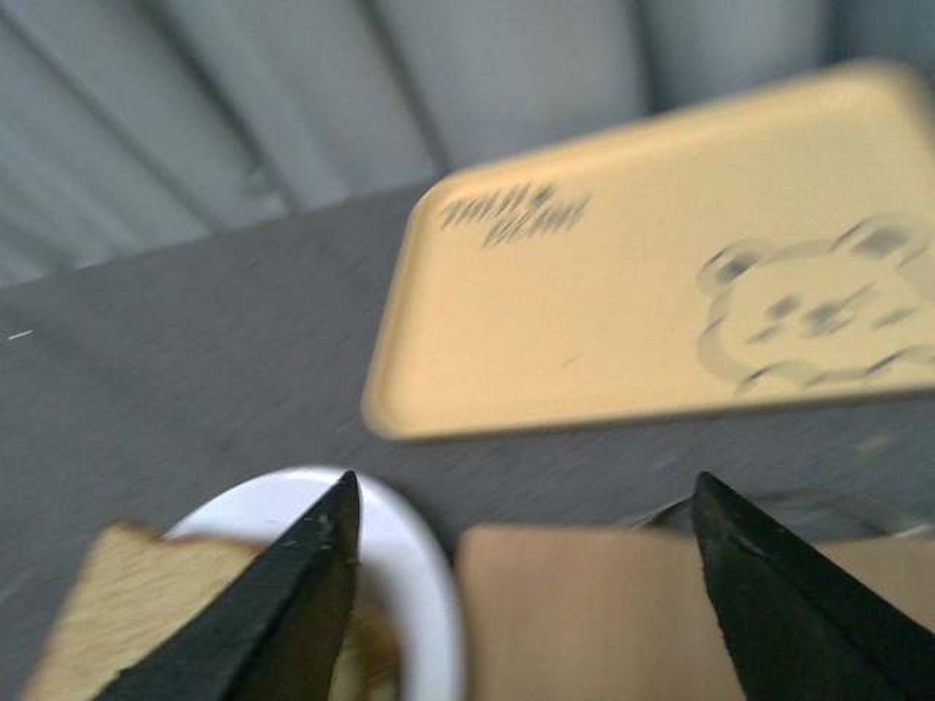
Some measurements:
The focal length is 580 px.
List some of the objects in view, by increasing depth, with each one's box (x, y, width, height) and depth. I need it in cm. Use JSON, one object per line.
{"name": "brown wooden board", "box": [457, 526, 478, 175], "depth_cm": 22.5}
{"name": "bread slice", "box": [22, 521, 377, 180], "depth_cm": 23.9}
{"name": "white plate", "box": [165, 467, 301, 234], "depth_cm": 25.1}
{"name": "beige bear tray", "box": [364, 63, 571, 375], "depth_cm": 30.0}
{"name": "gray curtain", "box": [0, 0, 935, 285], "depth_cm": 45.4}

